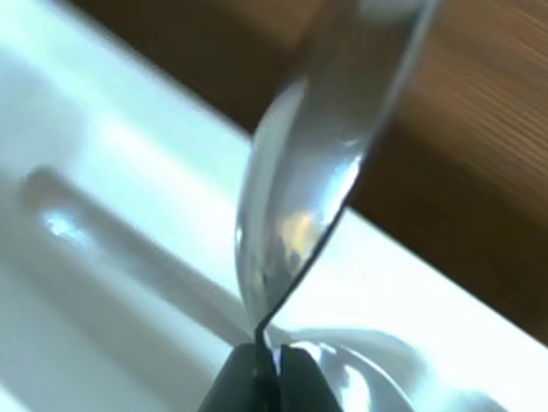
Question: Along the viewing direction, how far away is the point at (443, 395)?
A: 74.7 centimeters
B: 40.7 centimeters
C: 12.1 centimeters
D: 22.2 centimeters
Answer: D

Question: Along the viewing direction, how far away is the point at (537, 205)?
A: 10.2 centimeters
B: 48.0 centimeters
C: 104.0 centimeters
D: 22.1 centimeters
Answer: D

Question: Along the viewing direction, how far away is the point at (504, 272)?
A: 14.0 centimeters
B: 22.3 centimeters
C: 35.5 centimeters
D: 56.4 centimeters
Answer: B

Question: Along the viewing direction, how far away is the point at (22, 395)?
A: 21.5 centimeters
B: 102.9 centimeters
C: 47.0 centimeters
Answer: A

Question: Along the viewing direction, how far away is the point at (162, 210)?
A: 25.2 centimeters
B: 13.1 centimeters
Answer: A

Question: Along the viewing direction, how far away is the point at (245, 407)?
A: 7.4 centimeters
B: 4.3 centimeters
C: 2.5 centimeters
Answer: A

Question: Measure how far the point at (181, 212) and the point at (22, 395) are from each other.
A: 8.6 centimeters
B: 5.9 centimeters
C: 17.7 centimeters
D: 12.3 centimeters
Answer: A

Question: Please give distance of the point at (504, 272) from the point at (245, 407).
A: 75.8 centimeters
B: 36.1 centimeters
C: 159.2 centimeters
D: 17.2 centimeters
Answer: D

